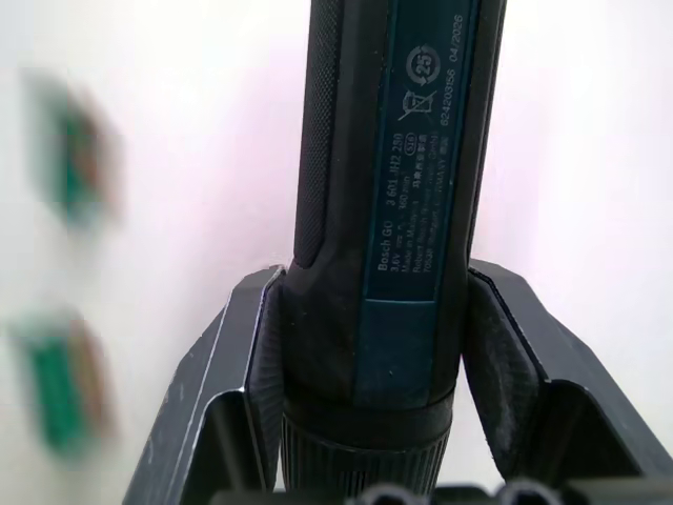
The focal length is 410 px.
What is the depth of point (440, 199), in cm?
6.8
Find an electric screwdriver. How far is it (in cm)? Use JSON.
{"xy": [401, 71], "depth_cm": 6.3}
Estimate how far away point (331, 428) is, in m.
0.078
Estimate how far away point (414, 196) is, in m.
0.067
